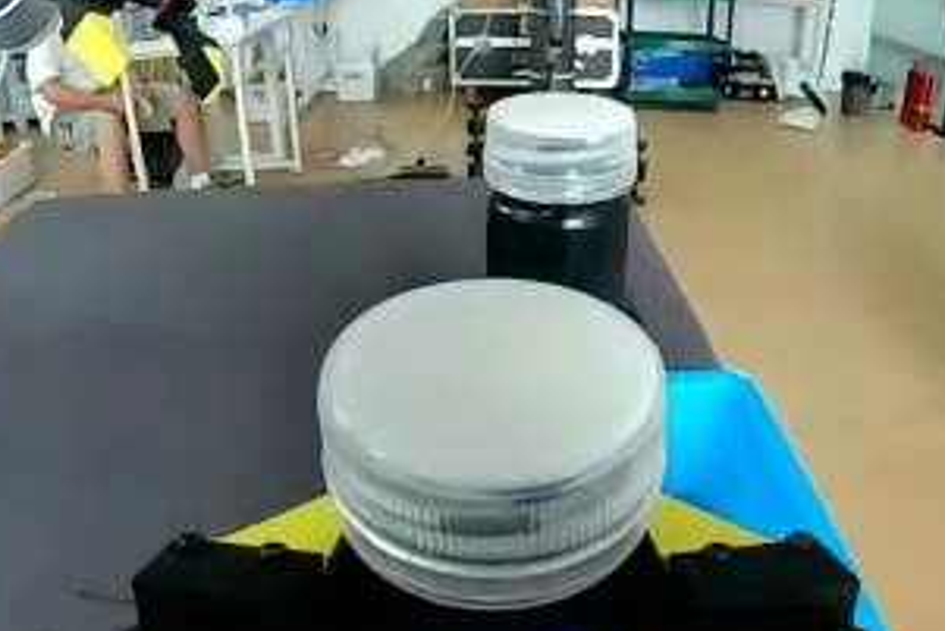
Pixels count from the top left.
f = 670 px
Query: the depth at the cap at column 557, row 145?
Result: about 16.1 cm
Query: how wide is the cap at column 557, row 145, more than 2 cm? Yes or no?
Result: yes
